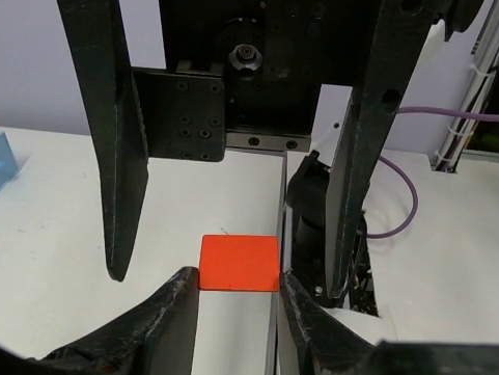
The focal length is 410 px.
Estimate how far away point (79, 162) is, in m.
0.71
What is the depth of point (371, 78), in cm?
15.2
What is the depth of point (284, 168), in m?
0.74
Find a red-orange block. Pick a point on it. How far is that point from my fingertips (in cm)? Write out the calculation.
Where the fingertips would meet: pixel (237, 282), depth ≈ 14.9 cm
Red-orange block: pixel (237, 263), depth ≈ 15.3 cm
Forward = object depth - fingertip depth = 15.3 - 14.9 = 0.4 cm
Right of the fingertips ≈ 0.0 cm
Down from the fingertips ≈ -0.7 cm
Total distance = √(forward² + right² + down²) = √(0.4² + 0.0² + (-0.7)²) = 0.8 cm
